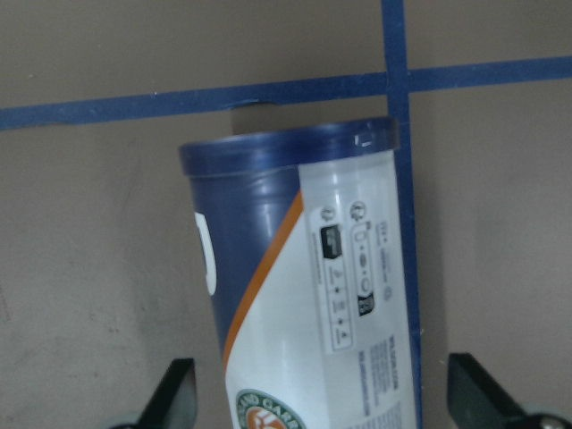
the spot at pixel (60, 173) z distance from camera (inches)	7.2
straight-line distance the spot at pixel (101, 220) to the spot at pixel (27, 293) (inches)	2.0
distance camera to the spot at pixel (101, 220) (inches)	7.4
